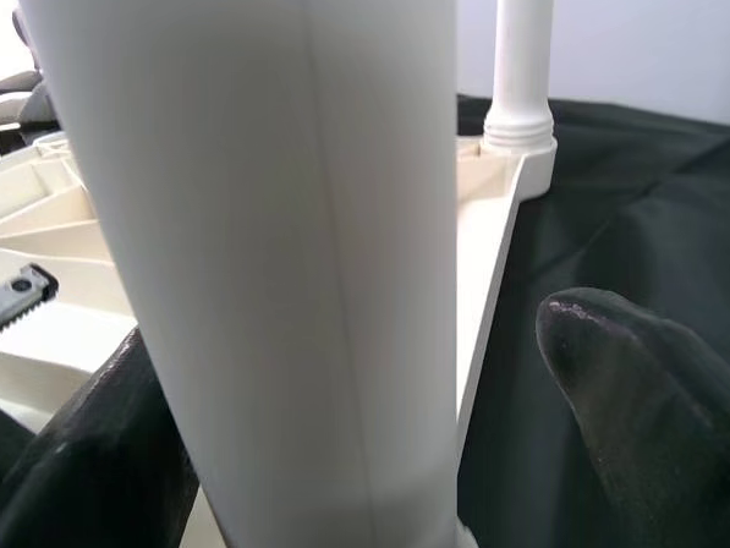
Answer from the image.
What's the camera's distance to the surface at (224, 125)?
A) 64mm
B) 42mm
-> B
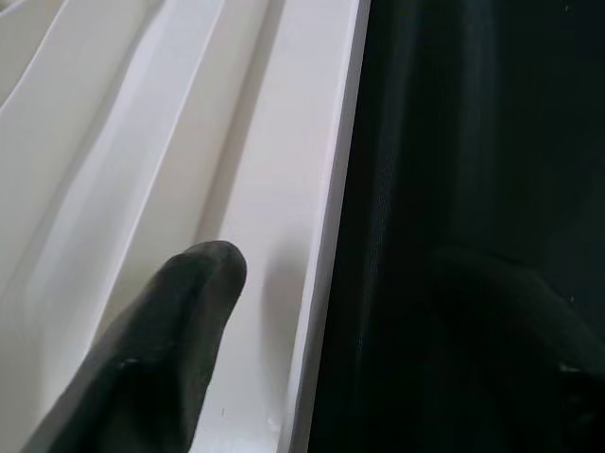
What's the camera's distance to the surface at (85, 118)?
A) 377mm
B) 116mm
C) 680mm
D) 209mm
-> D
